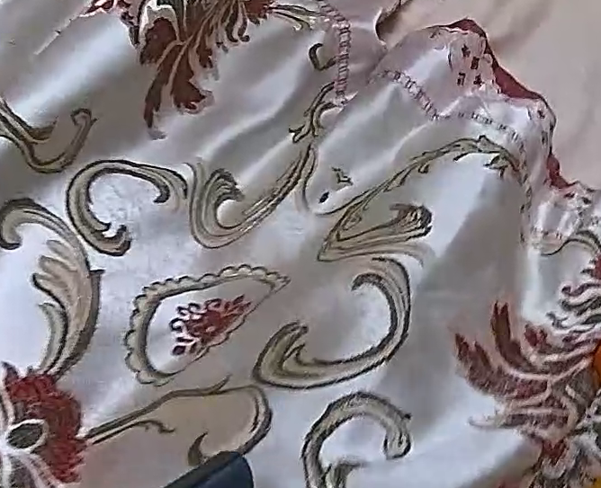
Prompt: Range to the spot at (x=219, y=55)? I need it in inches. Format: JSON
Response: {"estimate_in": 15.5}

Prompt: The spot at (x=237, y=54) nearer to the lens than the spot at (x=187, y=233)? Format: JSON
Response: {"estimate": false}

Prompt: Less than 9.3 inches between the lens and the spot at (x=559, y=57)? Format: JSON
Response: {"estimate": false}

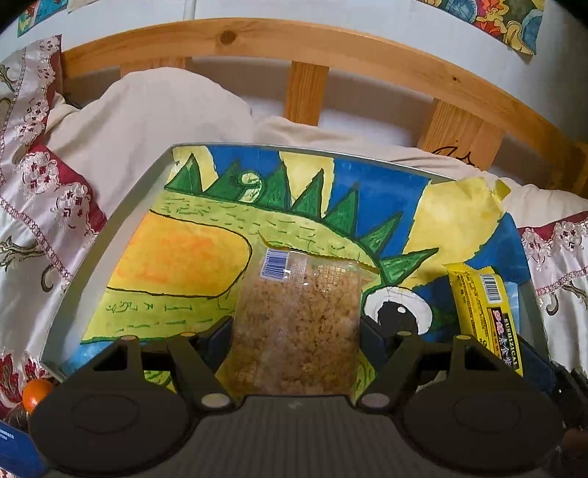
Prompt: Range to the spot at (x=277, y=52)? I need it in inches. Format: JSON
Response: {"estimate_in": 10.2}

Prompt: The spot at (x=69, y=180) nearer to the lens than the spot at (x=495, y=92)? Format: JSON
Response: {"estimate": true}

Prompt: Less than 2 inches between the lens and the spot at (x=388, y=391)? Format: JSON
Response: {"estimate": false}

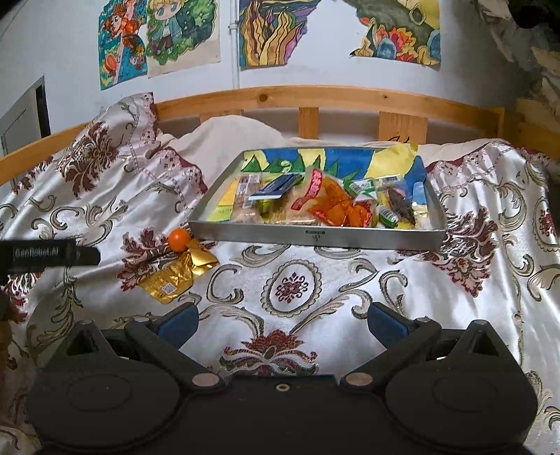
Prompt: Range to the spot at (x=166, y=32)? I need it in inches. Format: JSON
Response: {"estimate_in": 21.0}

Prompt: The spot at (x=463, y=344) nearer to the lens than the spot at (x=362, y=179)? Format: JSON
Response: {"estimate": true}

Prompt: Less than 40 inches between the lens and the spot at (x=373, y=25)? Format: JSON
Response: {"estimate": true}

